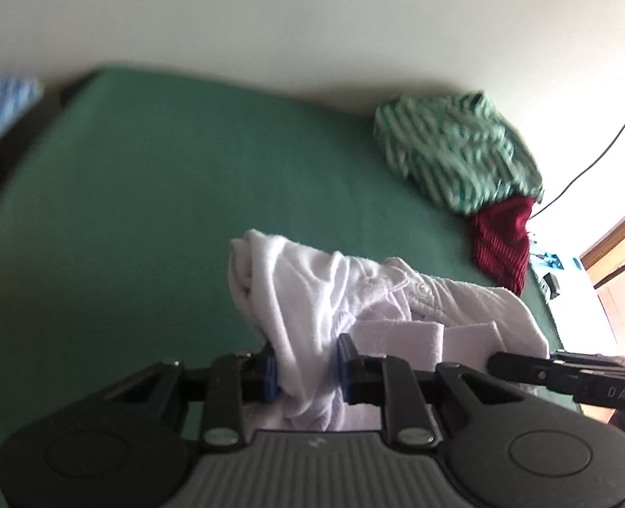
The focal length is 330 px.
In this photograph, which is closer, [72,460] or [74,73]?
[72,460]

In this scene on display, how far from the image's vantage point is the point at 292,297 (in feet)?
0.45

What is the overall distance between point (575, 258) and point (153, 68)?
141.9 centimetres

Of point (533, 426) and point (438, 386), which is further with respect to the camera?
point (438, 386)

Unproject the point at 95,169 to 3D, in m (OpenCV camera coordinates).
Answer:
(-0.229, -0.091, 0.292)

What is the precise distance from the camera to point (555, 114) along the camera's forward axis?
0.59m

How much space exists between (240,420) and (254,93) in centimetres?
53.7

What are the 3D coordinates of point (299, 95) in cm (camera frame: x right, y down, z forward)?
(-2.3, -27.7, 53.9)

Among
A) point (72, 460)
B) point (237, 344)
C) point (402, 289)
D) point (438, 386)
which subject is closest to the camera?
point (72, 460)

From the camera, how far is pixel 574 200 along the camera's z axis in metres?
0.82

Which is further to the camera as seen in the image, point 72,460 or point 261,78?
point 261,78

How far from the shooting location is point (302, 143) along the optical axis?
454mm

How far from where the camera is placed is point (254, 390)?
9.3 cm

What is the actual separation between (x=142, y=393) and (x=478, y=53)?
0.68 metres

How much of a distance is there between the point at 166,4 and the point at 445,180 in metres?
0.51

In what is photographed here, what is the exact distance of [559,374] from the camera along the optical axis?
15.8cm

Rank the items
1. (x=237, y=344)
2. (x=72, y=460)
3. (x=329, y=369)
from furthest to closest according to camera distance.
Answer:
(x=237, y=344), (x=329, y=369), (x=72, y=460)

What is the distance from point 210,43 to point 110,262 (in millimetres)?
392

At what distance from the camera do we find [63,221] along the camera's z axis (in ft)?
0.80

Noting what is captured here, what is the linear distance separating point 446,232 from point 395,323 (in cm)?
34.9

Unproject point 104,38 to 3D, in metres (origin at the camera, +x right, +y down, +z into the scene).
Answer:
(-0.338, -0.352, 0.379)

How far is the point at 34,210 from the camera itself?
9.23 inches

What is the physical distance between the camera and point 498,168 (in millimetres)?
485
